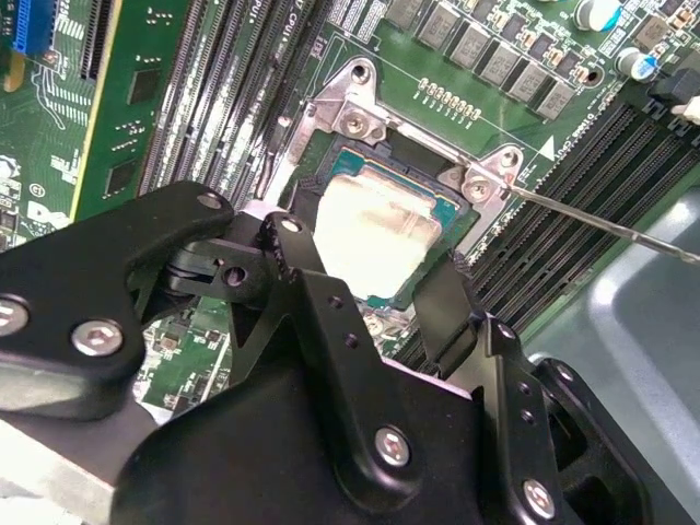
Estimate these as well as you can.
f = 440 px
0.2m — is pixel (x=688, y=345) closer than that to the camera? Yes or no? Yes.
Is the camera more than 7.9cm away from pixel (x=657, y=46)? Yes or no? Yes.
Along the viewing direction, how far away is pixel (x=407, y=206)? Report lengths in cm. 14.6
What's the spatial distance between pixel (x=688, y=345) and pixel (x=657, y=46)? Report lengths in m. 0.090
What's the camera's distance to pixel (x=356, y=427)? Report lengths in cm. 6.2
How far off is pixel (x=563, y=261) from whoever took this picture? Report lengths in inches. 6.5
